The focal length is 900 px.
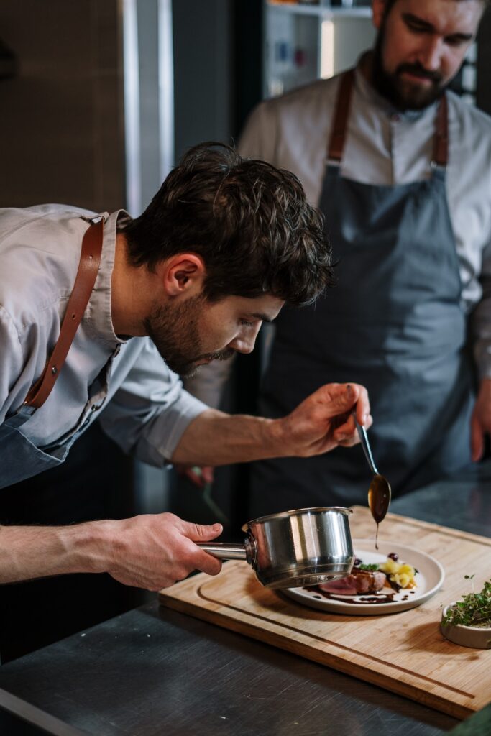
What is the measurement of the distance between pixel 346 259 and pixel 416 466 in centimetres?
60

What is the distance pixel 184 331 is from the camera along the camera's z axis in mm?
1494

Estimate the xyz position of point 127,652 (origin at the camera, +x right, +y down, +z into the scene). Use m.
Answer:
(-0.17, 0.42, 1.33)

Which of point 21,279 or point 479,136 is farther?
point 479,136

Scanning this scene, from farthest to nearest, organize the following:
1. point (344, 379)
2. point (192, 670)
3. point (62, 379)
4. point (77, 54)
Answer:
point (77, 54) → point (344, 379) → point (62, 379) → point (192, 670)

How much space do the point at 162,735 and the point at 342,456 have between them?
1.35m

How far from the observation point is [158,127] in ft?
9.73

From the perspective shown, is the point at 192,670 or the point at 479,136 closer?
the point at 192,670

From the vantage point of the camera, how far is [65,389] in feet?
5.08

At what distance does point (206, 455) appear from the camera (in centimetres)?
189

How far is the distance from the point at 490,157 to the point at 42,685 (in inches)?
73.9

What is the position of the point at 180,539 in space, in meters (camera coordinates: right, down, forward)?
(-0.09, 0.25, 1.29)

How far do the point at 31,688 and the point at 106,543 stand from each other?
0.22m

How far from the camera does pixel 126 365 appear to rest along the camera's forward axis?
67.7 inches

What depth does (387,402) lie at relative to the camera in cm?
243

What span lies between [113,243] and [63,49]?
176cm

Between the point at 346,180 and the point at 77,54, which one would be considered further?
the point at 77,54

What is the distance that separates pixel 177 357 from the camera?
1.54m

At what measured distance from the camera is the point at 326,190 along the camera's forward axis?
2428 mm

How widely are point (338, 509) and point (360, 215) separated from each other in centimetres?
123

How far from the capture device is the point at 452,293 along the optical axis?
2.46m

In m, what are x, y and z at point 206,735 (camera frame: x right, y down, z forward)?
(-0.05, 0.46, 1.12)

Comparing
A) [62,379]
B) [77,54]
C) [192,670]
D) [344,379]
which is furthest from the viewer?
[77,54]
